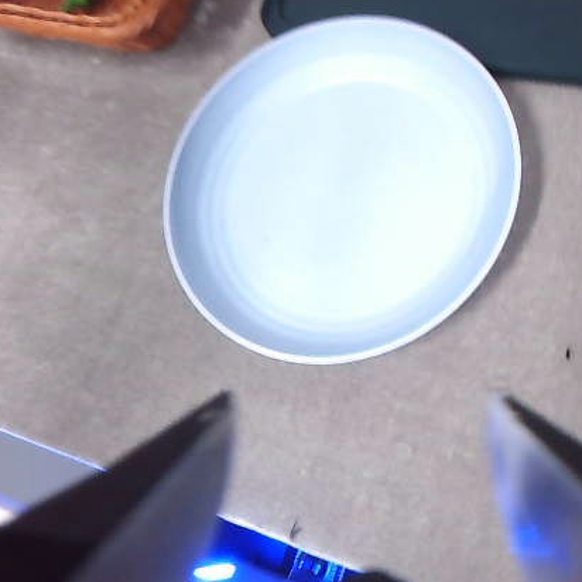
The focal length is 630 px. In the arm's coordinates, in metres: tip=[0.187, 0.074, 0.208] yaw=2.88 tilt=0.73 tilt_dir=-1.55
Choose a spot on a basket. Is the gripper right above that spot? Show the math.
Basket: pixel (151, 7)
Spot straight below the gripper: (460, 477)
Gap right in the picture ≈ -0.158 m
Gap up in the picture ≈ 0.249 m
Picture right, in the arm's axes = (cos(yaw), sin(yaw)) = (cos(2.88), sin(2.88)) = (-0.966, 0.259)
Picture up, in the arm's axes = (-sin(yaw), cos(yaw)) = (-0.259, -0.966)
Move = gap right * picture right + gap up * picture up = -0.158 * (-0.966, 0.259) + 0.249 * (-0.259, -0.966) = (0.088, -0.281) m
Goal = tip + move = (0.187, 0.074) + (0.088, -0.281) = (0.275, -0.207) m
Distance to move = sqrt(0.088^2 + (-0.281)^2) = 0.294 m
Lined up (within 0.02 m)? 0.294 >= 0.02, so no
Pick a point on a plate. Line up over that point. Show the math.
Plate: pixel (359, 191)
Spot straight below the gripper: (460, 477)
Gap right in the picture ≈ -0.051 m
Gap up in the picture ≈ 0.155 m
Picture right, in the arm's axes = (cos(yaw), sin(yaw)) = (cos(2.88), sin(2.88)) = (-0.966, 0.259)
Picture up, in the arm's axes = (-sin(yaw), cos(yaw)) = (-0.259, -0.966)
Move = gap right * picture right + gap up * picture up = -0.051 * (-0.966, 0.259) + 0.155 * (-0.259, -0.966) = (0.009, -0.163) m
Goal = tip + move = (0.187, 0.074) + (0.009, -0.163) = (0.196, -0.089) m
Distance to move = sqrt(0.009^2 + (-0.163)^2) = 0.163 m
Lined up to begin with (within 0.02 m)? 0.163 >= 0.02, so no
